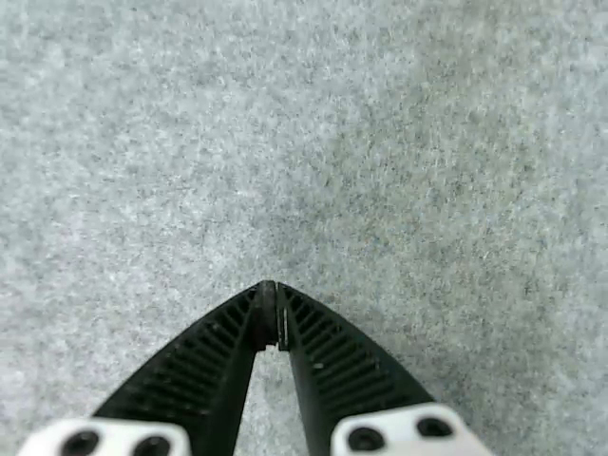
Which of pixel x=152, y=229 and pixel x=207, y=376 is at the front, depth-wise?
pixel x=207, y=376
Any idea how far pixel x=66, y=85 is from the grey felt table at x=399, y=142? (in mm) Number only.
112
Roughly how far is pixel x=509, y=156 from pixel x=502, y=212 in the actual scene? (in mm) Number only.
19
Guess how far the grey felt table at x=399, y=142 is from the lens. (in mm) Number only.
147
